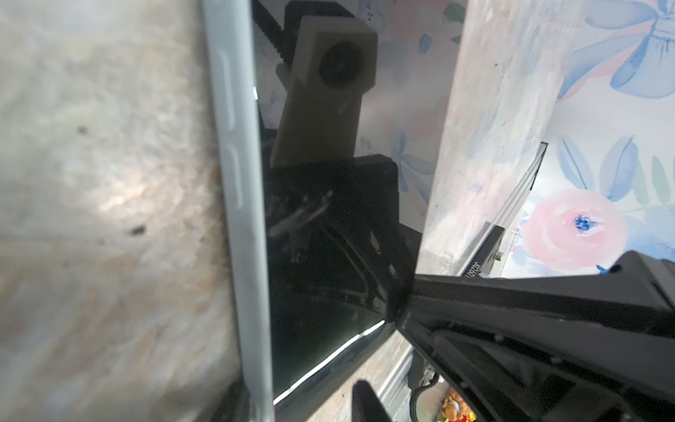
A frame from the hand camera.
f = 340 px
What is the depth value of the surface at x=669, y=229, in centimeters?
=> approx. 50.4 cm
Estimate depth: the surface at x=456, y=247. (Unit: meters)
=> approx. 0.271 m
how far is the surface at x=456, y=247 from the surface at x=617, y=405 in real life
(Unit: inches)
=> approx. 6.6 in
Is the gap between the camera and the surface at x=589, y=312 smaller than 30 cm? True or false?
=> true
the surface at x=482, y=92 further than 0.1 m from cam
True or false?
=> true
